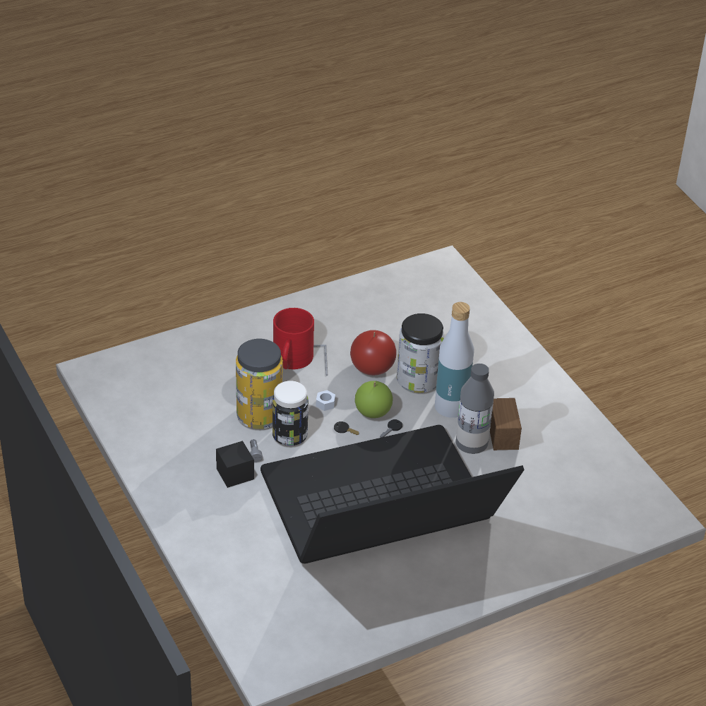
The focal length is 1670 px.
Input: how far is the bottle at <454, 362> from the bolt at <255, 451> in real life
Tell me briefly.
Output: Best guess: 0.37 m.
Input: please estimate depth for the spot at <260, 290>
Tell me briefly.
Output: Approximately 4.21 m.
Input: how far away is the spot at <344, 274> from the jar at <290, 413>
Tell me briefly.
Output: 1.45 m or so.
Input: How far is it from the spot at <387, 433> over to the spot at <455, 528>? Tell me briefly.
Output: About 0.25 m.
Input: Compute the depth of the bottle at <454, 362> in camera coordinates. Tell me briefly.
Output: Looks like 2.89 m.
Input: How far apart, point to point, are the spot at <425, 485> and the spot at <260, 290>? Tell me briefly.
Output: About 1.47 m, straight-line.
